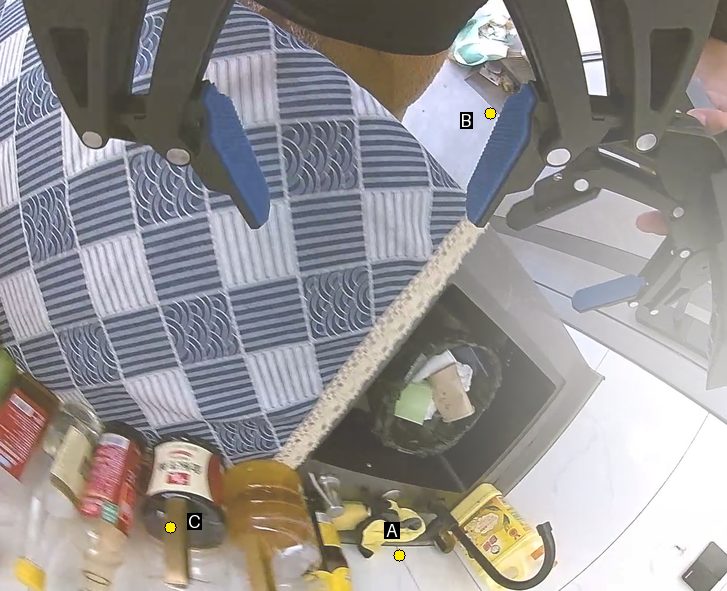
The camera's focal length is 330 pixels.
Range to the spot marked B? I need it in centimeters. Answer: 124.8 centimetres
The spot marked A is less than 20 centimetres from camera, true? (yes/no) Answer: no
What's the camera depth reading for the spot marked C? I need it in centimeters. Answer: 20.7 centimetres
